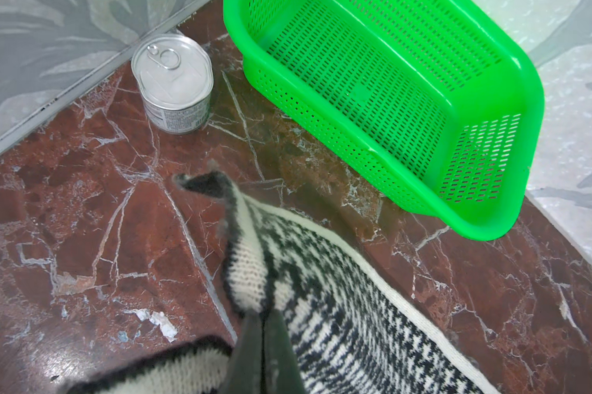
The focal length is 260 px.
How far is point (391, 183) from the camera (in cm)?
30.0
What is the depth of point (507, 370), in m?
0.35
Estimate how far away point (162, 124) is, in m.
0.28
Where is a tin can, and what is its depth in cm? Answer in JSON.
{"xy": [170, 63], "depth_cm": 25.5}
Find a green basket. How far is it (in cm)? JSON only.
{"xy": [375, 54], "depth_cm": 39.9}
